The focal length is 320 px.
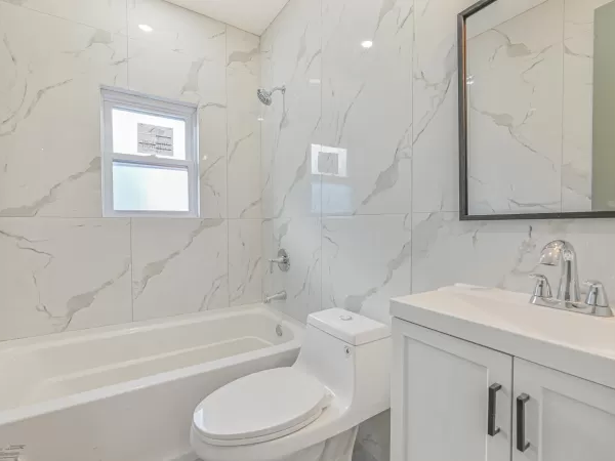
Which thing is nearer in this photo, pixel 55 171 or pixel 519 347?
pixel 519 347

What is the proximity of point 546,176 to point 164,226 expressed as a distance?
6.87 feet

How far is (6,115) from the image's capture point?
1.72 m

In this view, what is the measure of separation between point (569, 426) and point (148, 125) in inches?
98.7

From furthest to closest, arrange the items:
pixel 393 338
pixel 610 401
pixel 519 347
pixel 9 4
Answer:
pixel 9 4, pixel 393 338, pixel 519 347, pixel 610 401

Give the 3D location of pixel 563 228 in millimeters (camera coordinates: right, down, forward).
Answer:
(730, -5, 895)

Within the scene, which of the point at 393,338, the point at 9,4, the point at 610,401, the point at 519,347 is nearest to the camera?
the point at 610,401

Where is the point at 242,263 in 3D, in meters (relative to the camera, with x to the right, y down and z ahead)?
(-0.51, 0.26, 2.47)

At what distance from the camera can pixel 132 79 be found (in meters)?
2.03

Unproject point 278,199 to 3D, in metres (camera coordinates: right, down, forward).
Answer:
(-0.21, -0.23, 2.33)

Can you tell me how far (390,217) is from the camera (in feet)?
4.70

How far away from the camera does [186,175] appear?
2.32 m

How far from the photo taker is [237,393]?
1274mm

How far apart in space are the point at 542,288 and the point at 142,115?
94.6 inches

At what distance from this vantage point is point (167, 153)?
226 cm

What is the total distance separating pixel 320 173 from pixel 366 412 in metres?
1.24

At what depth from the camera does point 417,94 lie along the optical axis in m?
1.29

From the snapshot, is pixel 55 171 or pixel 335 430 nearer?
pixel 335 430

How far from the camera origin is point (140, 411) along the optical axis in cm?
132

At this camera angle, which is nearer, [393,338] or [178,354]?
[393,338]

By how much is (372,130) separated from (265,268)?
4.72ft

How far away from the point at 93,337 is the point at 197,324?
0.59 meters

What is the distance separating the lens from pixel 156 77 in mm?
2101
